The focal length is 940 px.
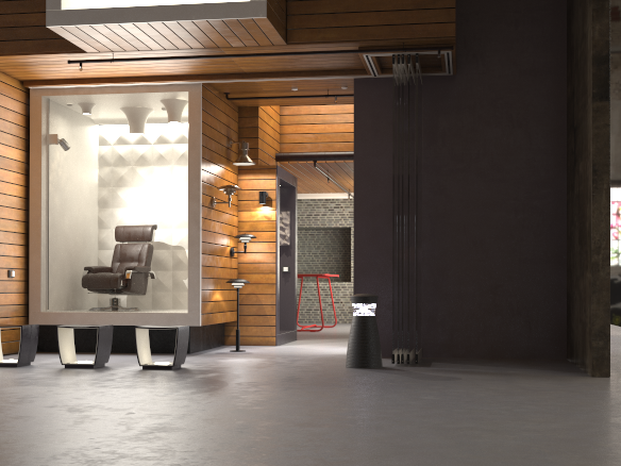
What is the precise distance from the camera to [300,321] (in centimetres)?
1986

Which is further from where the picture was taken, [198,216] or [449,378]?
[198,216]

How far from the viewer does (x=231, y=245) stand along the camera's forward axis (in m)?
11.8

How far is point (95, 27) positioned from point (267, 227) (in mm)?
4211

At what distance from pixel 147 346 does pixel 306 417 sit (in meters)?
3.74

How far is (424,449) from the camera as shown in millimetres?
4337

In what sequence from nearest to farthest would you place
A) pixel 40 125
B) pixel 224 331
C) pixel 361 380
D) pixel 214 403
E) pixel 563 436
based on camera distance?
1. pixel 563 436
2. pixel 214 403
3. pixel 361 380
4. pixel 40 125
5. pixel 224 331

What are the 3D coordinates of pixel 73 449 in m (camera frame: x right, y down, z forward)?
(-1.10, 1.00, 4.33)

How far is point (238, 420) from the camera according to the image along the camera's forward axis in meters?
5.27

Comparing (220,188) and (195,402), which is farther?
(220,188)

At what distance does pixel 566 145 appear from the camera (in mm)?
9975

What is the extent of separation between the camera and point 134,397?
6394 mm

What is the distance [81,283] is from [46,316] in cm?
120

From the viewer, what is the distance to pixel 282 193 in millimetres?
13373

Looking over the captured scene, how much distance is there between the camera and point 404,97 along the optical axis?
926 centimetres

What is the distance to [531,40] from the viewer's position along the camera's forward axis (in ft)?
33.1

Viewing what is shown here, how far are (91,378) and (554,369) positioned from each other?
13.6ft

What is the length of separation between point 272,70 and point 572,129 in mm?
3179

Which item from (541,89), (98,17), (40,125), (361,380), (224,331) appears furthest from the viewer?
(224,331)

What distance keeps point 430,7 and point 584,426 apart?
4.94 metres

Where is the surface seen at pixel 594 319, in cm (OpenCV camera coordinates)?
(240, 73, 790)

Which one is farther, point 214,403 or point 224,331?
point 224,331

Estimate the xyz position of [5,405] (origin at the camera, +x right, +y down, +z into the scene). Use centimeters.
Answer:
(-193, 109, 593)
